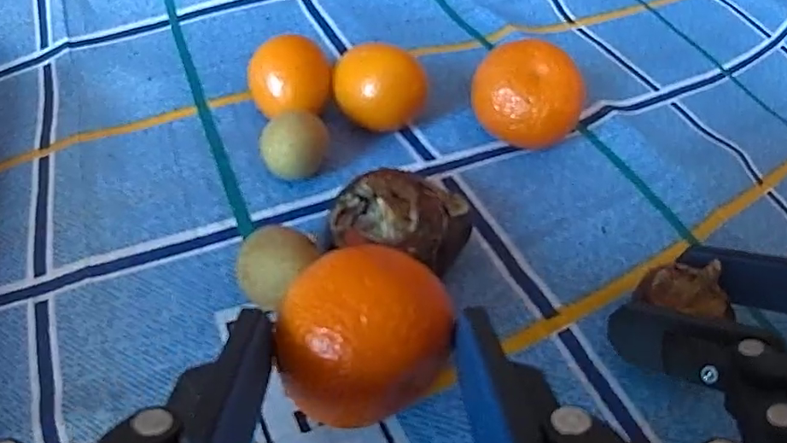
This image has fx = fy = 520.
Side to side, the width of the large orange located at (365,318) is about 3.9cm.
